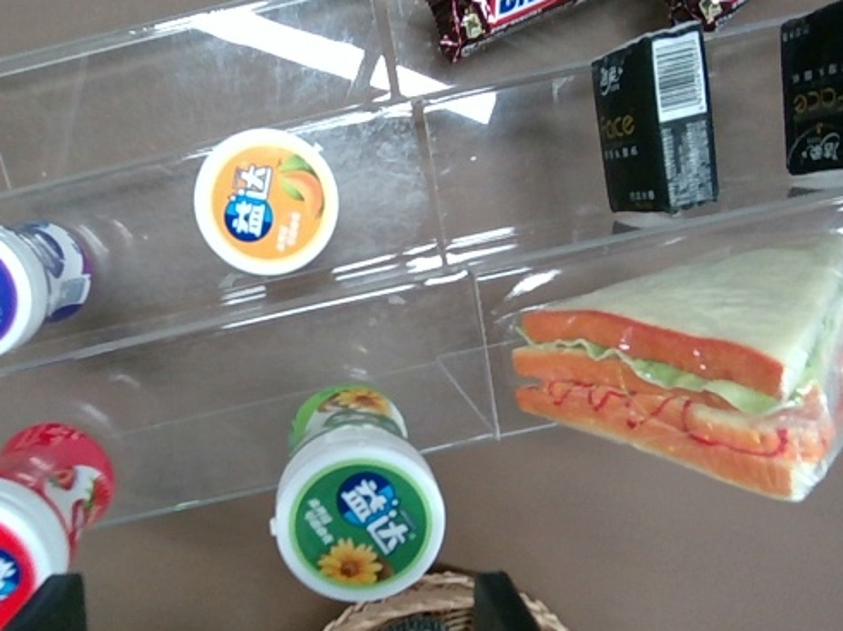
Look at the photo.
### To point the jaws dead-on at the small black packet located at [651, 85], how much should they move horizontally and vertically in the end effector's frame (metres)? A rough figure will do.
Move 0.14m right and 0.15m up.

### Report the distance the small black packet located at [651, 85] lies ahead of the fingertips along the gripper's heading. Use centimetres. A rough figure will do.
14cm from the fingertips.

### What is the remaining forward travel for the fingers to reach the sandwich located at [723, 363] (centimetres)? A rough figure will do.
About 5cm.

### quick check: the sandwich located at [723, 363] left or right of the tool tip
I'm going with right.

